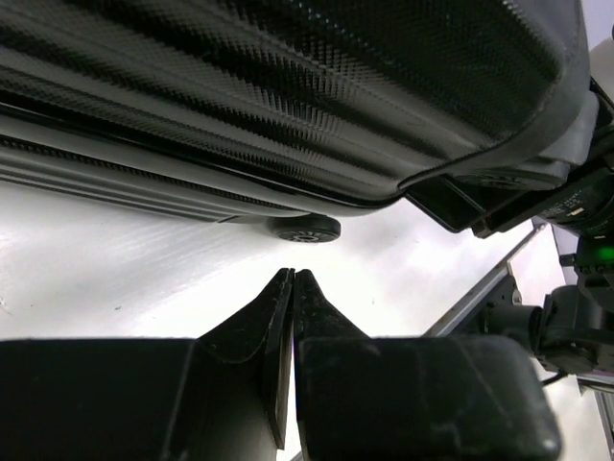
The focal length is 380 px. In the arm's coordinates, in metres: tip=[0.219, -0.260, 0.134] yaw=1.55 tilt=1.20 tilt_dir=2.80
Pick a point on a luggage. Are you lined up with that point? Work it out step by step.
Luggage: at (295, 112)
Going straight down, the gripper lands at: (177, 290)
Gap right in the picture: about -0.039 m (measured parallel to the ground, though from here the point appears right of the landing spot)
Gap up in the picture: about 0.034 m
Picture right, in the arm's axes = (cos(yaw), sin(yaw)) = (cos(1.55), sin(1.55)) = (0.021, 1.000)
Picture up, in the arm's axes = (-sin(yaw), cos(yaw)) = (-1.000, 0.021)
Move = gap right * picture right + gap up * picture up = -0.039 * (0.021, 1.000) + 0.034 * (-1.000, 0.021) = (-0.035, -0.038) m
New position = tip + move = (0.219, -0.260) + (-0.035, -0.038) = (0.184, -0.298) m
Distance to move = sqrt((-0.035)^2 + (-0.038)^2) = 0.052 m
Lined up (within 0.02 m)? 0.052 >= 0.02, so no
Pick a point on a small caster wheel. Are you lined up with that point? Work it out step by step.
Small caster wheel: at (312, 228)
Going straight down, the gripper lands at: (177, 290)
Gap right in the picture: about 0.085 m
Gap up in the picture: about 0.047 m
Picture right, in the arm's axes = (cos(yaw), sin(yaw)) = (cos(1.55), sin(1.55)) = (0.021, 1.000)
Picture up, in the arm's axes = (-sin(yaw), cos(yaw)) = (-1.000, 0.021)
Move = gap right * picture right + gap up * picture up = 0.085 * (0.021, 1.000) + 0.047 * (-1.000, 0.021) = (-0.045, 0.086) m
New position = tip + move = (0.219, -0.260) + (-0.045, 0.086) = (0.174, -0.174) m
Distance to move = sqrt((-0.045)^2 + 0.086^2) = 0.097 m
Lined up (within 0.02 m)? 0.097 >= 0.02, so no
